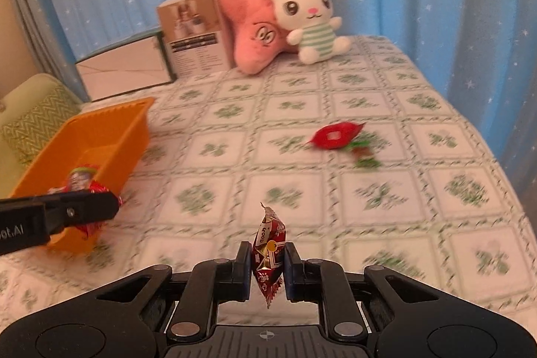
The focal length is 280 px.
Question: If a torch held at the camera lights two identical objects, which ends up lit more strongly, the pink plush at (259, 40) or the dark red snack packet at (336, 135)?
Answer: the dark red snack packet

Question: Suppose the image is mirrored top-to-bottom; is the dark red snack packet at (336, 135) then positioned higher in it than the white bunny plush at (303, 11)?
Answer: yes

